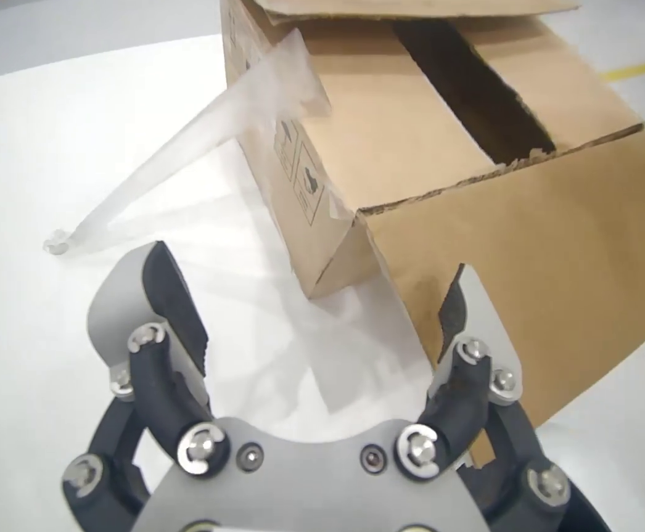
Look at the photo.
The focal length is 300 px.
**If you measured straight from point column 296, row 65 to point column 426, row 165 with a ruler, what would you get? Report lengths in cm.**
9.4 cm.

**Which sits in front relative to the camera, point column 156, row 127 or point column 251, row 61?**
Point column 251, row 61.

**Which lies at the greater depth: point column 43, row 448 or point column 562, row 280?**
Point column 43, row 448.

